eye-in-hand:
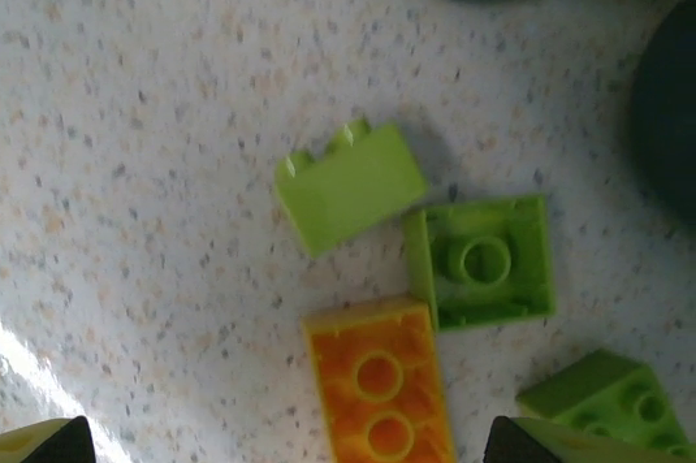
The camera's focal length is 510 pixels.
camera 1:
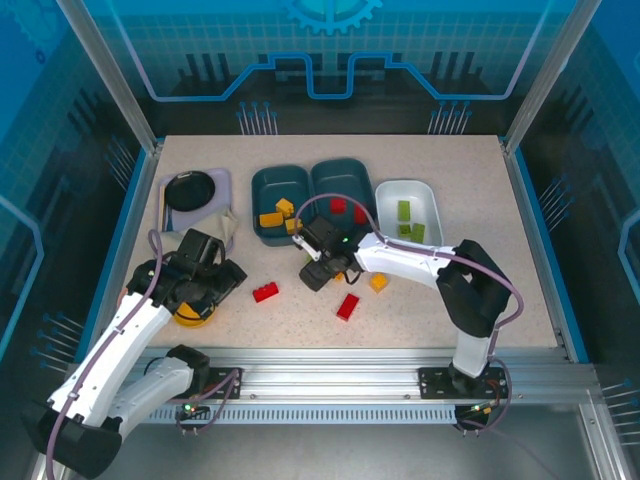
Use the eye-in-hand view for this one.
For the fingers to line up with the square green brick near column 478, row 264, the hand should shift 0.05 meters to the right.
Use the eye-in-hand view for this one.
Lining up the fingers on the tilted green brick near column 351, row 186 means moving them 0.01 meters to the right and 0.03 meters up.
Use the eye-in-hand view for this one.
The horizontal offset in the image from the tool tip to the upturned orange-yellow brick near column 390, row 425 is 0.03 meters to the right.
